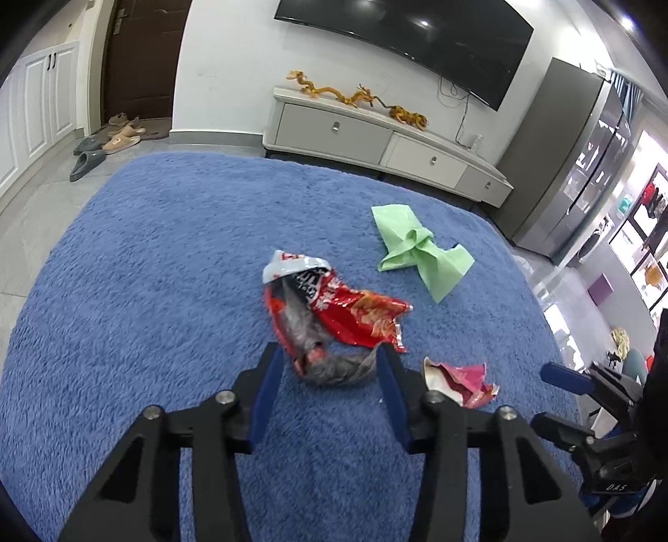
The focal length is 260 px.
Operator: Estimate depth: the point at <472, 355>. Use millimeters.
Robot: Roughly 190 mm.
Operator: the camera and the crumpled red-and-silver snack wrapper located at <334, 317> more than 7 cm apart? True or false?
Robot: True
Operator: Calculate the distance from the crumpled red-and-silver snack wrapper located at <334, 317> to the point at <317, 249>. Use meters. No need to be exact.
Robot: The distance is about 0.08 m.
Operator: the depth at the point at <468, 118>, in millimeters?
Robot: Maybe 1362 mm.
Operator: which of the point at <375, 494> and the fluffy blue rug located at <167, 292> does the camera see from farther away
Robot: The fluffy blue rug located at <167, 292>.
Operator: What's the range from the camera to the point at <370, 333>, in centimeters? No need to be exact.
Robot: I'd say 17 cm.
